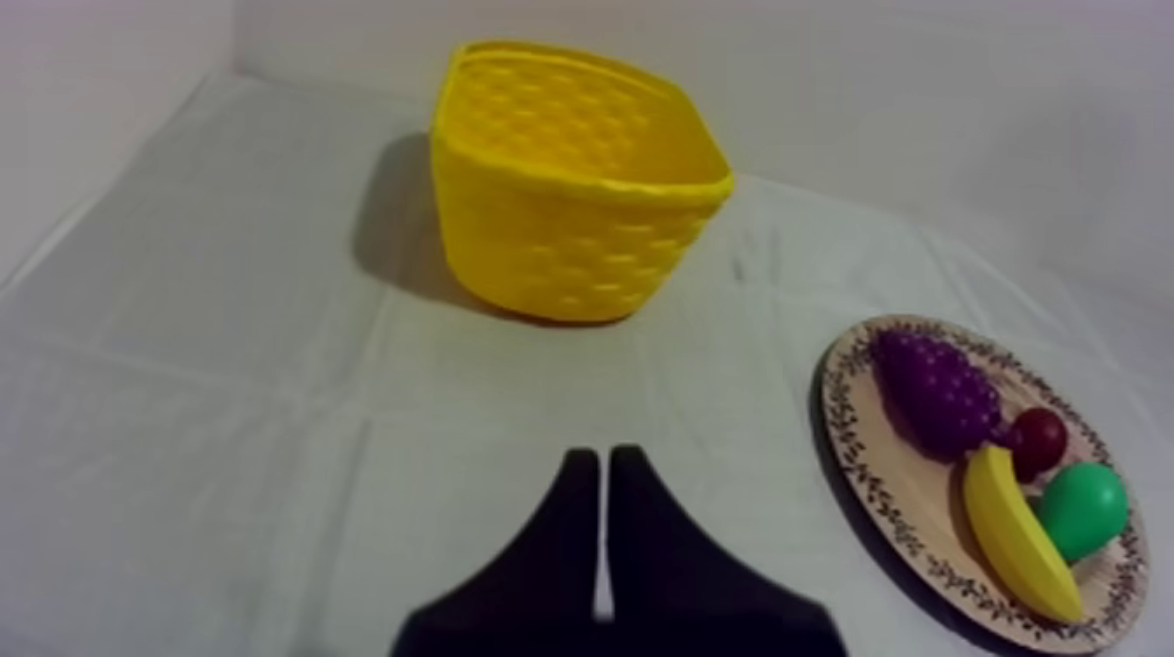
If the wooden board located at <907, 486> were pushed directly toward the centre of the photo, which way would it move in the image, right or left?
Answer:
Left
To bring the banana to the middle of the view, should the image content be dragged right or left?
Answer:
Left
